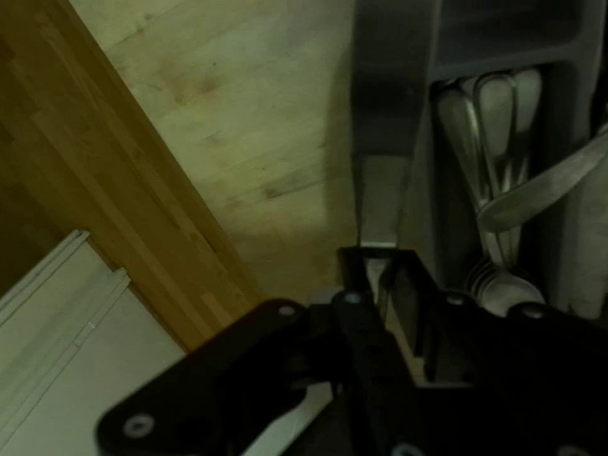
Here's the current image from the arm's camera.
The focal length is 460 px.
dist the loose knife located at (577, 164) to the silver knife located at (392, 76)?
12.6 cm.
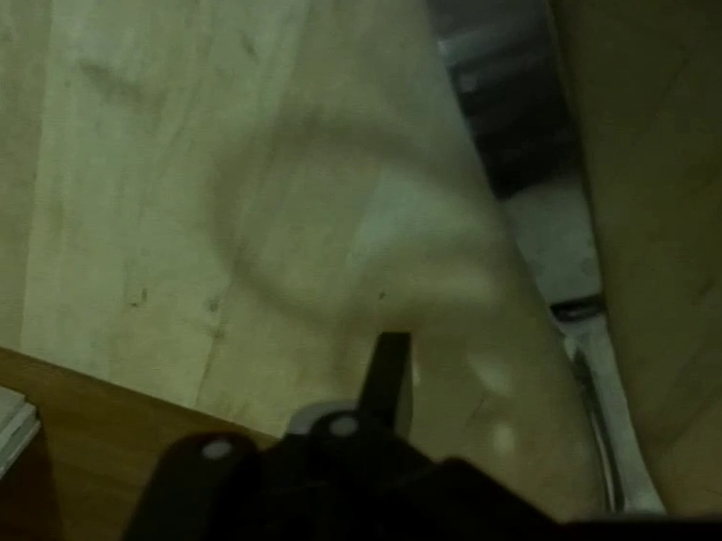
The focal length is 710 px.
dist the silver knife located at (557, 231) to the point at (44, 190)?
11.6 cm.
